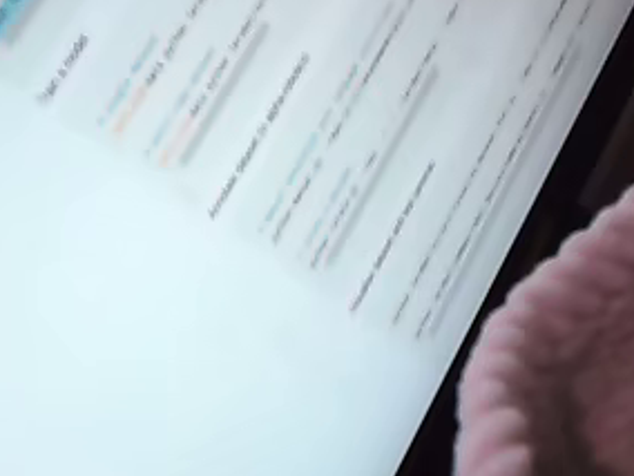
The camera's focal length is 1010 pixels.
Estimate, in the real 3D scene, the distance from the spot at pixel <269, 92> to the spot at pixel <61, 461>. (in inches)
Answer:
5.6 in.
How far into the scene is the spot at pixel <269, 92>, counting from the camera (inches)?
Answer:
14.4 in.
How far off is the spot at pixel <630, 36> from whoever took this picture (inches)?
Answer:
17.2 in.
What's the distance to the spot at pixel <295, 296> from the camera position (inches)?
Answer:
14.5 in.
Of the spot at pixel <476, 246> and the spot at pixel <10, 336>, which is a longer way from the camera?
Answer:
The spot at pixel <476, 246>.
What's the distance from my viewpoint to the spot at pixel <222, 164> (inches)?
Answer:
14.1 in.
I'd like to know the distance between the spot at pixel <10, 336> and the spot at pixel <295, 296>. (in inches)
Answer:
3.7 in.
